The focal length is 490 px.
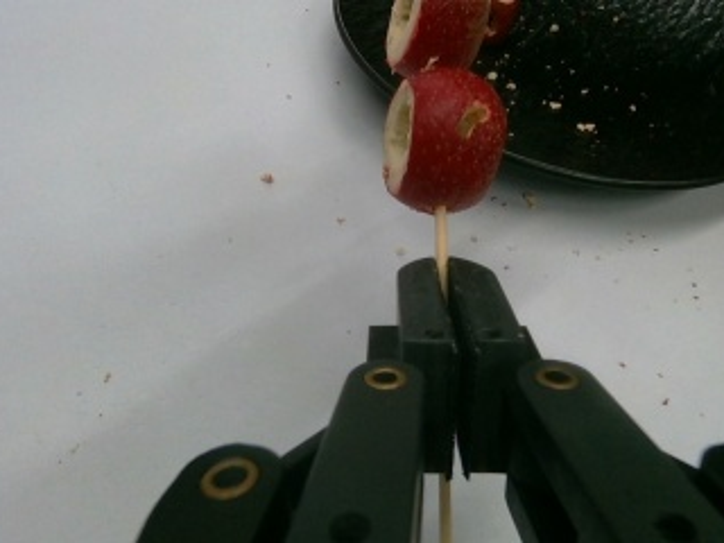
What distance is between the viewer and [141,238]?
6.42 inches

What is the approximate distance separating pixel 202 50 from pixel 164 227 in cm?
10.0

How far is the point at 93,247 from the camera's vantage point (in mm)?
160

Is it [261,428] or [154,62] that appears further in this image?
[154,62]

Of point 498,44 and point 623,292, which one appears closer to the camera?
point 623,292

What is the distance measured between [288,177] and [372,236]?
4.0cm

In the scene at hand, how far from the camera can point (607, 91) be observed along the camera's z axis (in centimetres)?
20.9

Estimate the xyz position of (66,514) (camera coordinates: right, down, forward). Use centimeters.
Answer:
(-6.9, 5.7, 11.8)

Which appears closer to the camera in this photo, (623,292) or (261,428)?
(261,428)

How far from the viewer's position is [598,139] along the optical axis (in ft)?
0.608

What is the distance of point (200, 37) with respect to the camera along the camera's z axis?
0.227 meters

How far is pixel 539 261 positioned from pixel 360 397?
0.118 m

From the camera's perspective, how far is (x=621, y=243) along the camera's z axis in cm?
17.3

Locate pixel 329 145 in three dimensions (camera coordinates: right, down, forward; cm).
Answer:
(-1.2, -4.9, 19.2)

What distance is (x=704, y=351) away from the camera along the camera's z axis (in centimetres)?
15.0

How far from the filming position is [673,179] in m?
0.159

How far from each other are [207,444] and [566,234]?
136 millimetres
